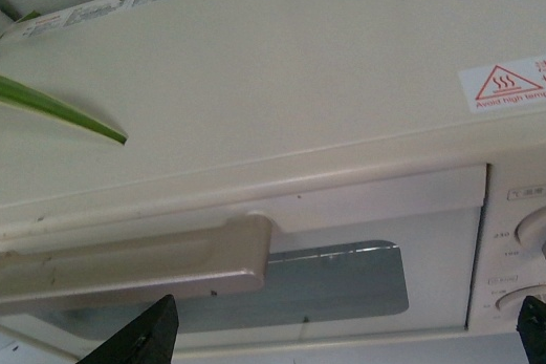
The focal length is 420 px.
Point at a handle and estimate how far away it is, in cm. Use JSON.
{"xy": [216, 261], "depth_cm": 14.5}
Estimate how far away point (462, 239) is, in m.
0.17
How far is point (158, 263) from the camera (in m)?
0.15
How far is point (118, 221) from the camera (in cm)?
16.0
